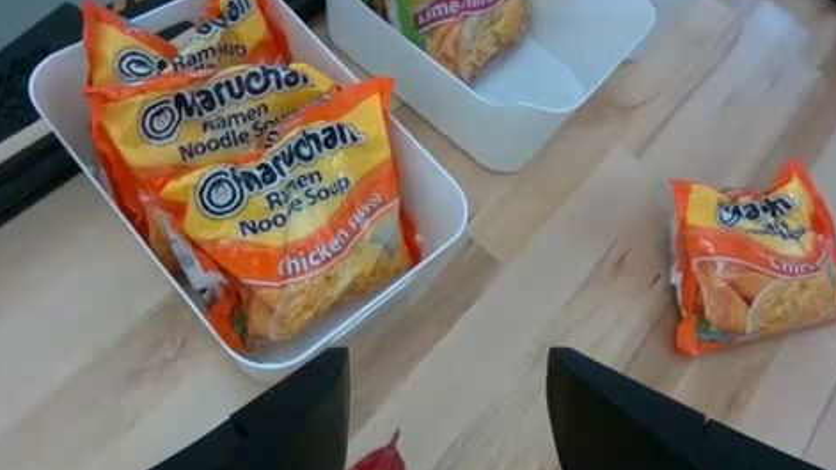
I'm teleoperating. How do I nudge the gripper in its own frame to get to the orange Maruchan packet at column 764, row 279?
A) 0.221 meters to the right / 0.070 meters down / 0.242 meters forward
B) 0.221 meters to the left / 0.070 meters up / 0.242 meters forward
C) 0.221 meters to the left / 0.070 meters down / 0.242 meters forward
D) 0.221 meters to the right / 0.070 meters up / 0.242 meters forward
A
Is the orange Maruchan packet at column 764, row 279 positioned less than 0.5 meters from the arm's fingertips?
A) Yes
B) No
A
